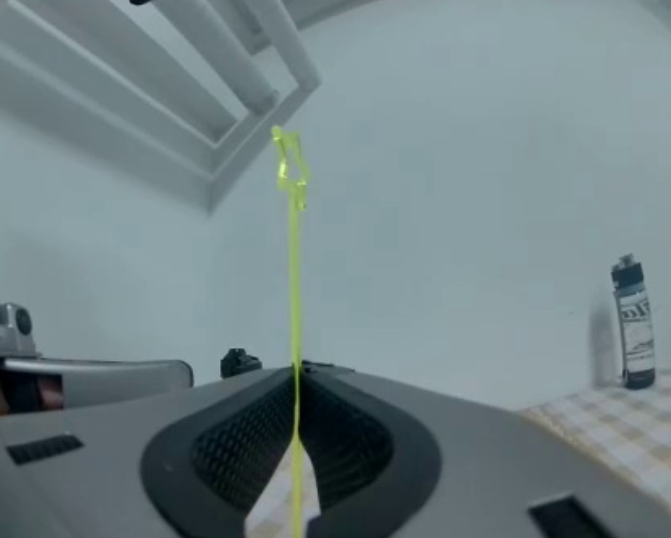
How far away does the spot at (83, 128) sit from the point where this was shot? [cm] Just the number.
40.5
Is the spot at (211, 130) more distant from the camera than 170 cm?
No
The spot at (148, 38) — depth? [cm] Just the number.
45.7
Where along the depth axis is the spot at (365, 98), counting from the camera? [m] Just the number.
0.725
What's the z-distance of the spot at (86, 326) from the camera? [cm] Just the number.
40.9
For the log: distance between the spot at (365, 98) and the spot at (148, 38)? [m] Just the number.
0.787
